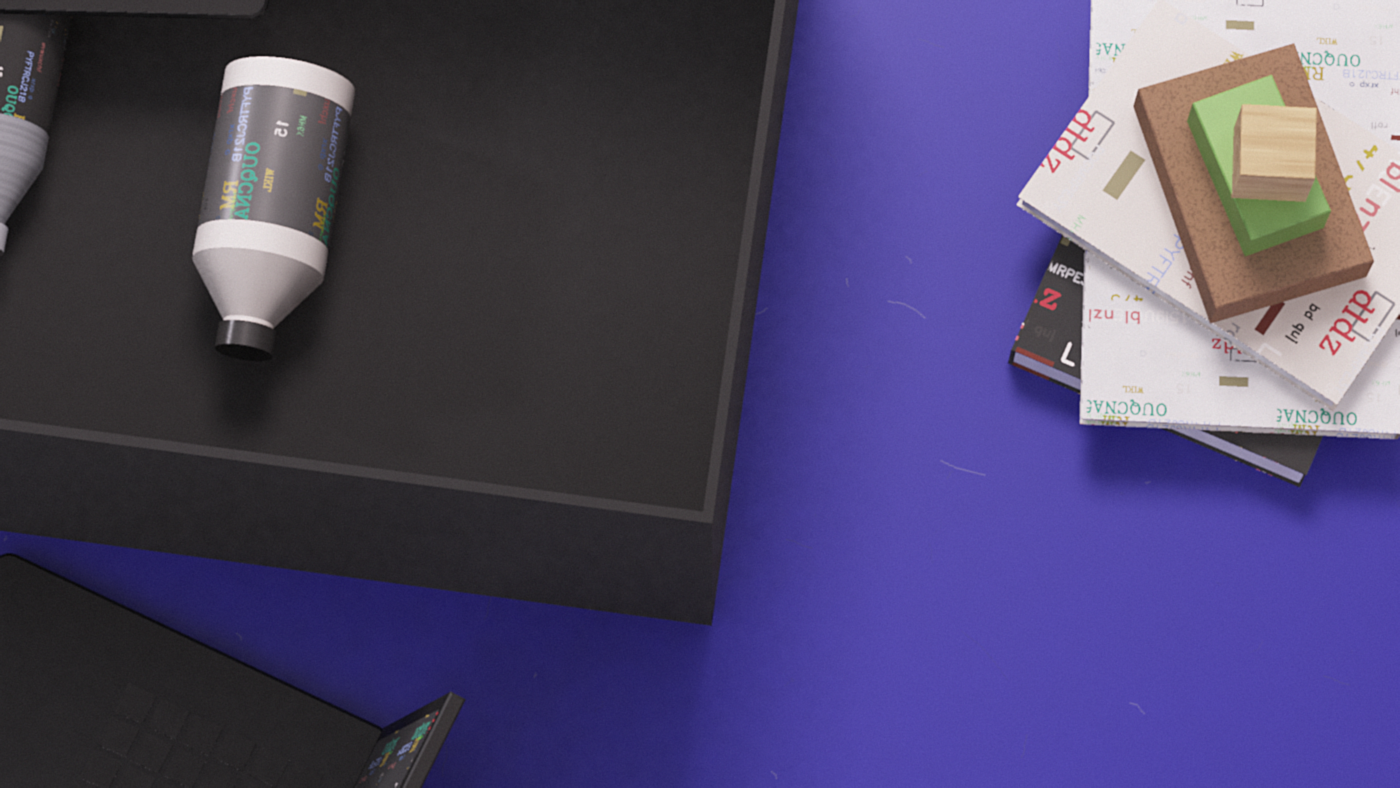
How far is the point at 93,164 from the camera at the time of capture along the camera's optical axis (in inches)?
90.23

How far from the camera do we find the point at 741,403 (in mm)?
2234

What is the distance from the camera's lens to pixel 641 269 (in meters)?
2.28

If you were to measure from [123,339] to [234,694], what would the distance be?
202mm

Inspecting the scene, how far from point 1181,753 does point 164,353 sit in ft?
1.86

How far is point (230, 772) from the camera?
2195mm

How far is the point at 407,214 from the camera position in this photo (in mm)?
2284

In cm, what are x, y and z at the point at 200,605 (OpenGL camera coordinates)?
(-25.7, -10.9, -223.0)

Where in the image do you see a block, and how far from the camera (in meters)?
(1274, 153), 2.141 meters

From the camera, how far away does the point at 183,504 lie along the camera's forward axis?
6.976ft

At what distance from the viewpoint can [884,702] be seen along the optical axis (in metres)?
2.22

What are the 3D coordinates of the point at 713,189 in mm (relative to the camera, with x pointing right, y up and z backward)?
(7, 108, -2287)

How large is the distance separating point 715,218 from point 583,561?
24.4cm

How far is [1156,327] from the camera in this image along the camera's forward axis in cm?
223.0

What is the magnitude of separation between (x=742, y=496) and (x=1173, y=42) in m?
0.33
